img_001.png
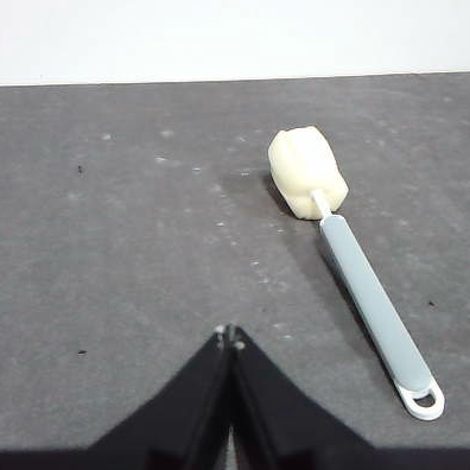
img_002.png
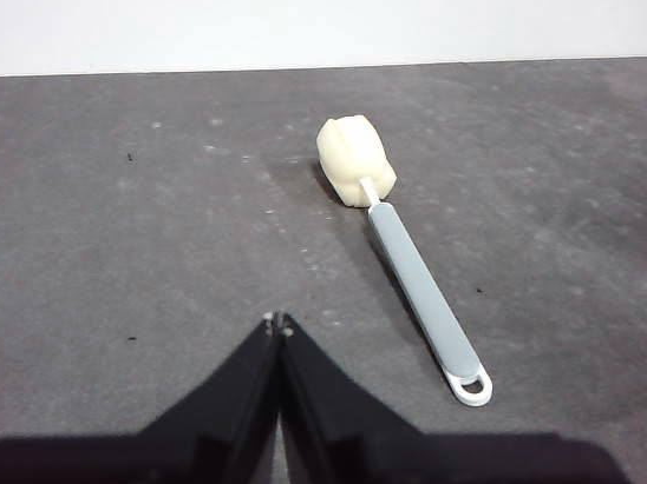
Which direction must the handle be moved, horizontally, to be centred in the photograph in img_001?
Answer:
left
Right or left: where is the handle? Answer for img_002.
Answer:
right
